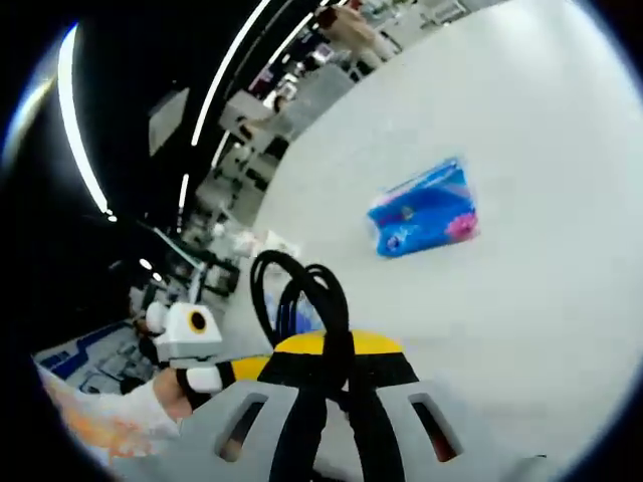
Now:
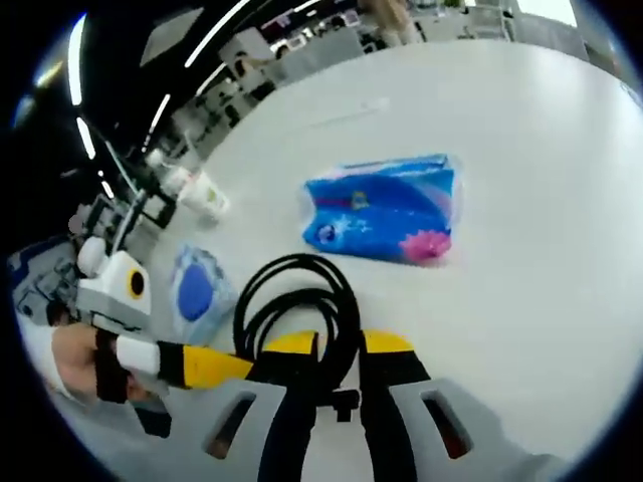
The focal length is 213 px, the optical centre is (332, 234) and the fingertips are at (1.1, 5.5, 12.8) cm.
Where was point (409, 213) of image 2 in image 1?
[443, 208]
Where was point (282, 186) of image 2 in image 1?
[341, 221]
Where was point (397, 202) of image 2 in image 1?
[433, 203]
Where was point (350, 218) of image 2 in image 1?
[406, 226]
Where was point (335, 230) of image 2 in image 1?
[398, 238]
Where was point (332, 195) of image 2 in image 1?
[388, 215]
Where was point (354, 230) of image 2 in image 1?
[411, 233]
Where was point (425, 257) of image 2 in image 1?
[464, 232]
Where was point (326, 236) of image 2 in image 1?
[393, 245]
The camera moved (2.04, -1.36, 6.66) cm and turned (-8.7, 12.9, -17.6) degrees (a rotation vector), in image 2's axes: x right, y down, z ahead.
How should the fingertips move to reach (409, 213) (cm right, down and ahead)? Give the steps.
In image 1: (443, 208)
Lens distortion: too large to triangulate
Estimated depth ≈ 15.8 cm
Right of the camera ≈ 6.0 cm
Down from the camera ≈ -1.7 cm
From the fingertips = (right, down, depth) - fingertips = (6.0, -1.7, 15.8) - (1.1, 5.5, 12.8) = (4.9, -7.2, 3.0) cm
Between the fingers? no
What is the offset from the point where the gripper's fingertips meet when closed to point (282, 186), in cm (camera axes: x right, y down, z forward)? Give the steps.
In image 1: (341, 221)
Lens distortion: too large to triangulate
Estimated depth ≈ 28.8 cm
Right of the camera ≈ -7.0 cm
Down from the camera ≈ -6.8 cm
From the fingertips = (right, down, depth) - fingertips = (-7.0, -6.8, 28.8) - (1.1, 5.5, 12.8) = (-8.1, -12.3, 16.0) cm
Between the fingers? no
